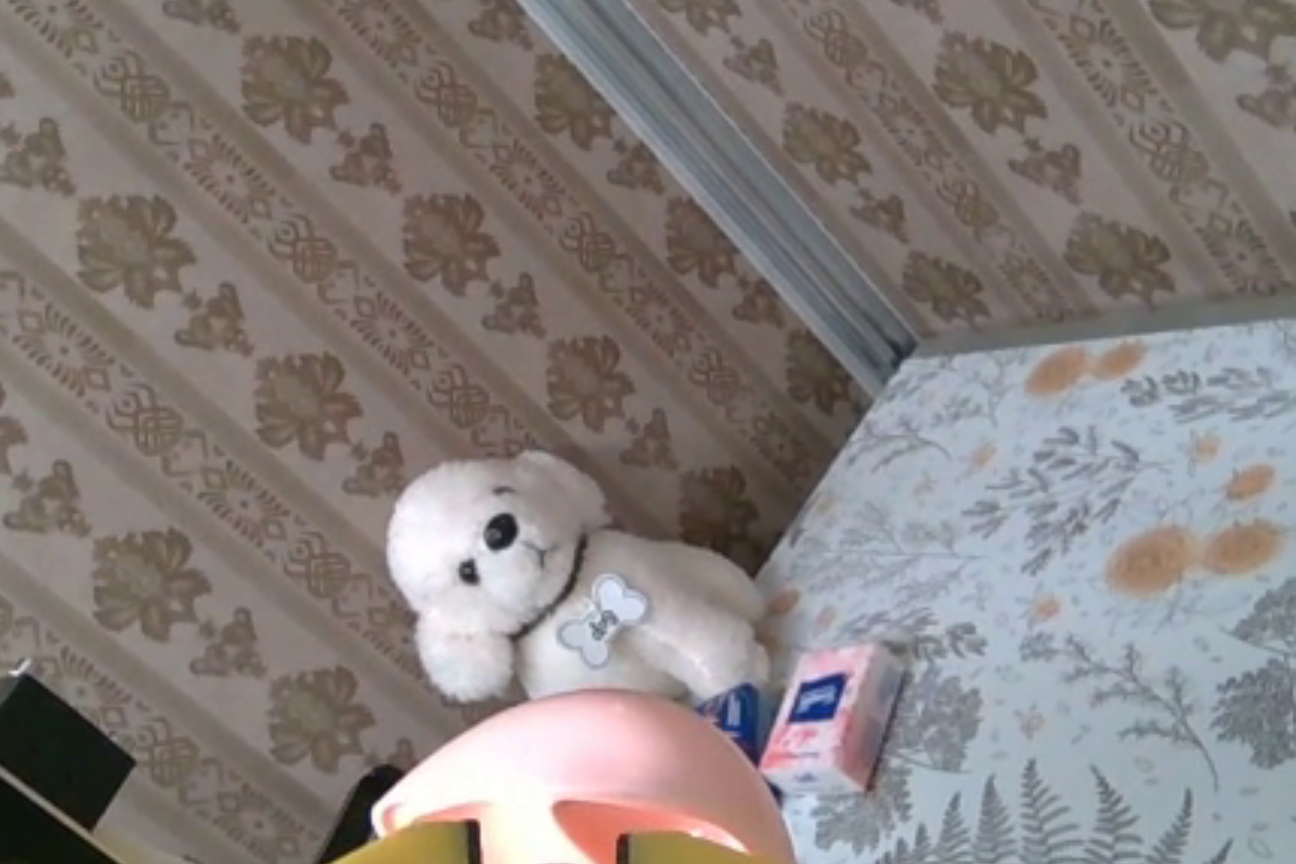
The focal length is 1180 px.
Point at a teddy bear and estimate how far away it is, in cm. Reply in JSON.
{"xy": [518, 578], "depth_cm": 66.4}
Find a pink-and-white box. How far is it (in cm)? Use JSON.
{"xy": [835, 714], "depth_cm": 58.3}
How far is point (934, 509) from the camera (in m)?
0.69
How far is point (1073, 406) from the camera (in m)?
0.66
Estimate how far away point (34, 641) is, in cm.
66.2
